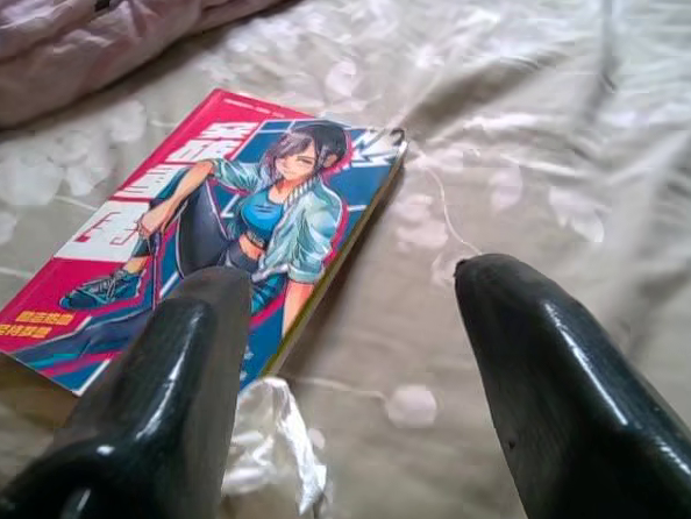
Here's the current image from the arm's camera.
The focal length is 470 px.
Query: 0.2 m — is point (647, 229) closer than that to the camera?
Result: No.
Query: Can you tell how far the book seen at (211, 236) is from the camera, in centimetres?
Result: 25.0 cm.
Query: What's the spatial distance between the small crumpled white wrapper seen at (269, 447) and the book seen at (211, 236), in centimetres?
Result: 11.9 cm.
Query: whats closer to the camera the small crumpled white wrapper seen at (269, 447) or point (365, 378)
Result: The small crumpled white wrapper seen at (269, 447).
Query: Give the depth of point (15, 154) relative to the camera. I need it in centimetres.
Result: 31.3 cm.
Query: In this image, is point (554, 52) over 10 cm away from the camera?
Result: Yes.
